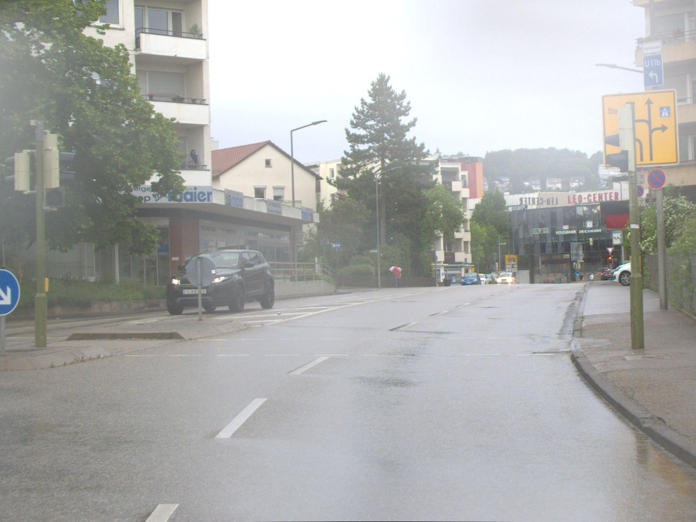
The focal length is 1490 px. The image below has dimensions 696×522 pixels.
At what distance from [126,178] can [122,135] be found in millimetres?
2282

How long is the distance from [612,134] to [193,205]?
2844 centimetres

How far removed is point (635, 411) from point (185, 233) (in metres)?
45.1

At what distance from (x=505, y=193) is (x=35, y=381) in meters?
14.8

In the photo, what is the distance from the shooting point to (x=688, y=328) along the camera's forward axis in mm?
23662

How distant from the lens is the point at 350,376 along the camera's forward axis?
694 inches

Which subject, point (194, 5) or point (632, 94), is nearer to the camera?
point (632, 94)

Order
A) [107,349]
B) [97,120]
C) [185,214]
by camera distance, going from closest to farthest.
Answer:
[107,349] → [97,120] → [185,214]

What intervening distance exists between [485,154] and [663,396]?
55.7 feet

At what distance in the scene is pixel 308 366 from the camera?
1892cm

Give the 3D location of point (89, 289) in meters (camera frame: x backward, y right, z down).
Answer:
(-44.33, -7.66, 0.84)

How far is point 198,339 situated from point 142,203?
23739mm

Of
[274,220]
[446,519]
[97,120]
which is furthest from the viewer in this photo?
[274,220]

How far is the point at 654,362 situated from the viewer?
56.6ft

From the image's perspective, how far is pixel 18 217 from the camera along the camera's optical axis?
1738 inches

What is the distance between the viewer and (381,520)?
8310 millimetres

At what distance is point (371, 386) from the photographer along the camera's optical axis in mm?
16237

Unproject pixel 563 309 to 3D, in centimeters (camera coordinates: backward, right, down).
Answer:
(-2988, 434, 96)

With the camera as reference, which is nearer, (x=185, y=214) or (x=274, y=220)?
(x=185, y=214)

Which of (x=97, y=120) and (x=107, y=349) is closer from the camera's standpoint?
(x=107, y=349)

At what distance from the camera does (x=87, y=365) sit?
19622mm

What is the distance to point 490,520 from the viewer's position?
8.15 metres

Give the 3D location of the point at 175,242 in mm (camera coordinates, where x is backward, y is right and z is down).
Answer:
(-59509, -6860, -745)
